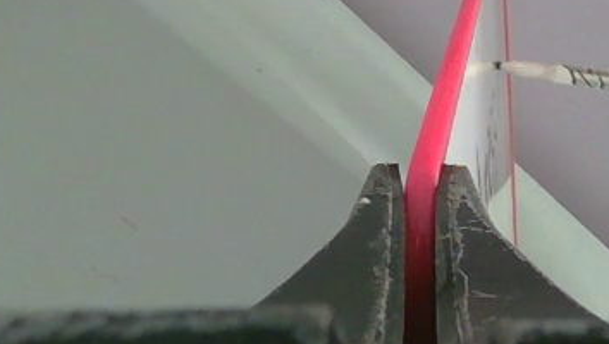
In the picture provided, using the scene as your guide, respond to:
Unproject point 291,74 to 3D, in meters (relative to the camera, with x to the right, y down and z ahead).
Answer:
(-0.009, -0.087, 0.667)

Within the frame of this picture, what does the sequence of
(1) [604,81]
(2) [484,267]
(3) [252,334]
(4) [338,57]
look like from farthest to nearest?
(4) [338,57]
(1) [604,81]
(2) [484,267]
(3) [252,334]

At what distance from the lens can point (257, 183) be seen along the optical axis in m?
0.529

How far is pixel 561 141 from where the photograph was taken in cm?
82.9

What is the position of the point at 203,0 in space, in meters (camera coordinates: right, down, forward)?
(-0.087, -0.153, 0.671)

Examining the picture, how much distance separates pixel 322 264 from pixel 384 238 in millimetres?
11

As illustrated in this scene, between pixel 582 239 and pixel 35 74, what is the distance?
575 mm

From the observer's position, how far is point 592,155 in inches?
32.23

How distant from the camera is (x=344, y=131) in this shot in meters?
0.647

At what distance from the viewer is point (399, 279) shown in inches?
3.59

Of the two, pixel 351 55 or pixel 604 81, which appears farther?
pixel 351 55

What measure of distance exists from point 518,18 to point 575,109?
0.407 ft

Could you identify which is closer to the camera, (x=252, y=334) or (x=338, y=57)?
(x=252, y=334)

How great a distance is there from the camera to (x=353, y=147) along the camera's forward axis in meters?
0.639

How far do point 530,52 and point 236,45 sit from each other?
1.170 ft

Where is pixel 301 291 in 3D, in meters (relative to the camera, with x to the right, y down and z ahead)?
(0.000, 0.014, 0.088)

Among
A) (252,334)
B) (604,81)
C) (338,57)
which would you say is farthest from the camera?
(338,57)

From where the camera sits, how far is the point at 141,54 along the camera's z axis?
55.7 cm

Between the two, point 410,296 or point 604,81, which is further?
point 604,81

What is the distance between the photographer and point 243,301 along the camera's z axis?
44.5 centimetres

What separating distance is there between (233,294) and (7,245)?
0.394 ft

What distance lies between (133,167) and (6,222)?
0.299ft

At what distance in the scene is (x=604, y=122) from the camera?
80.3 cm
